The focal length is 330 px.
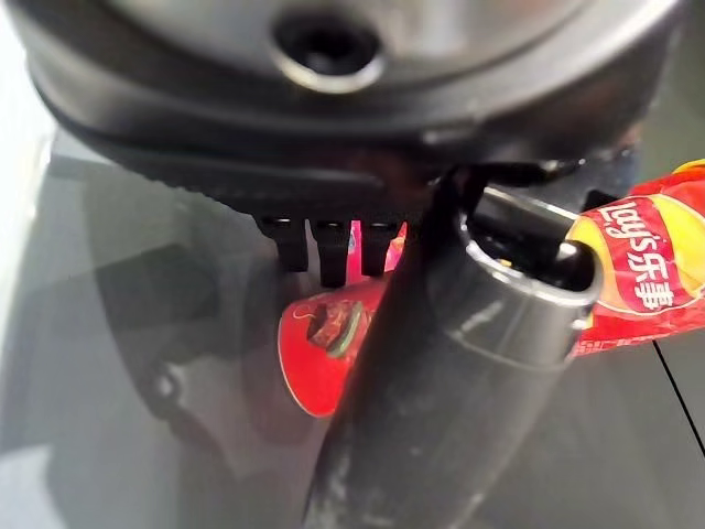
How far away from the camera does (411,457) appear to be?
2.67 inches

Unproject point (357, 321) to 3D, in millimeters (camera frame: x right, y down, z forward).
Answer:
(-4, 17, 129)

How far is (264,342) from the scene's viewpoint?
0.143 meters

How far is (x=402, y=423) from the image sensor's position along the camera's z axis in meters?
0.066

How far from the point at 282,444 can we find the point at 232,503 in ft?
0.082

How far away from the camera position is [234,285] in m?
0.142

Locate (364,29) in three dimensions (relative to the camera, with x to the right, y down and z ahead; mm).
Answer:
(0, -28, 38)

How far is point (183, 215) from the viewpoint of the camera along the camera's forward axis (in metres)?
0.133

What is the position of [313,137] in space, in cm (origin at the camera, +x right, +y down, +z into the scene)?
(-0.8, -2.0, 4.7)

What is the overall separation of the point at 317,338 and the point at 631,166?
109mm

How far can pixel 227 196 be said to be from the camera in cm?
6.5

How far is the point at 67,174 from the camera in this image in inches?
4.11

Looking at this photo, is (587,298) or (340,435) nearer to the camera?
(587,298)

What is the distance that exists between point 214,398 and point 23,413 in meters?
0.050

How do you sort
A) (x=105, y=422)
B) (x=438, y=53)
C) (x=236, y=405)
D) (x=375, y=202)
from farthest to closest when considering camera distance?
1. (x=236, y=405)
2. (x=105, y=422)
3. (x=375, y=202)
4. (x=438, y=53)

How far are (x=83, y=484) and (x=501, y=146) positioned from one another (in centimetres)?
12.6

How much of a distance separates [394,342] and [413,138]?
0.038 m

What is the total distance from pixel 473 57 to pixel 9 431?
127 millimetres

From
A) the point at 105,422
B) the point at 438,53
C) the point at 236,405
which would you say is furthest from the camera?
the point at 236,405

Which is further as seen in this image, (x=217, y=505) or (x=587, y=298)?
(x=217, y=505)

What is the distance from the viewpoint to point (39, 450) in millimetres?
84

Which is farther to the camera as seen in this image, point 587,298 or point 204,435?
point 204,435

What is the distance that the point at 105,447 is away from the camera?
93mm
